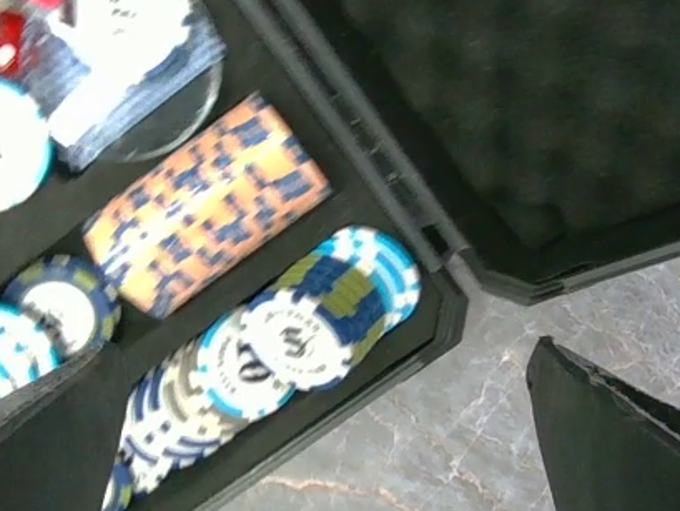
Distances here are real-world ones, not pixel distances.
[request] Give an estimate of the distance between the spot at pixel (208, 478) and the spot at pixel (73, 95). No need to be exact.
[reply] 137 millimeters
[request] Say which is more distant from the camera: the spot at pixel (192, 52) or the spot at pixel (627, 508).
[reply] The spot at pixel (192, 52)
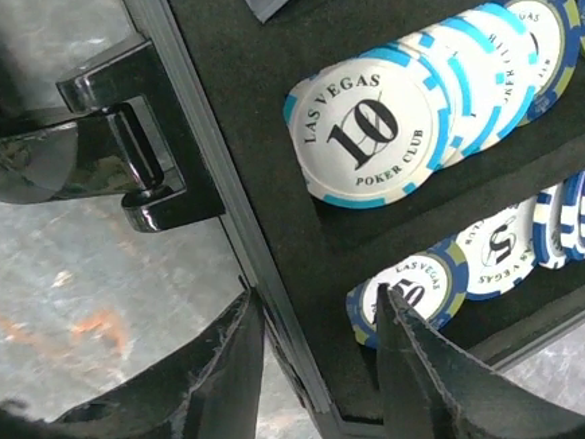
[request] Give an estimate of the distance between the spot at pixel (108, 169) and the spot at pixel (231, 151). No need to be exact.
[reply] 26 millimeters
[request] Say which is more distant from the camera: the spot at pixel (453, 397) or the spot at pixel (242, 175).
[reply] The spot at pixel (242, 175)
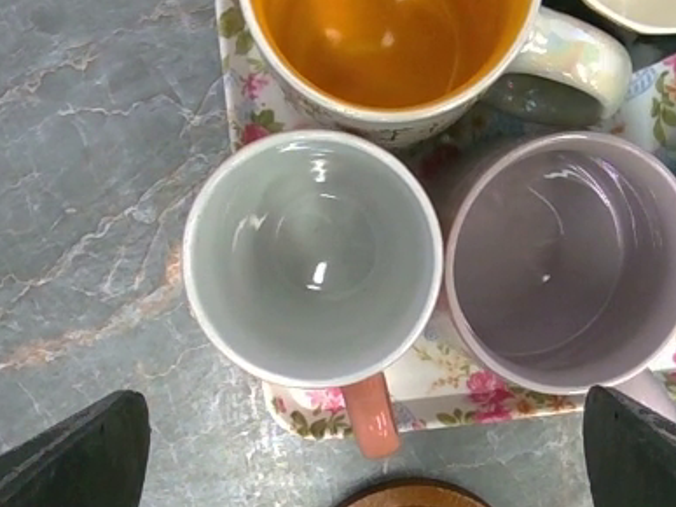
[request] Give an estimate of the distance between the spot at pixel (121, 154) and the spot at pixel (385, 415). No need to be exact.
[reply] 170 millimeters
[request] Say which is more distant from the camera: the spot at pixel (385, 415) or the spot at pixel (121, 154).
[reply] The spot at pixel (121, 154)
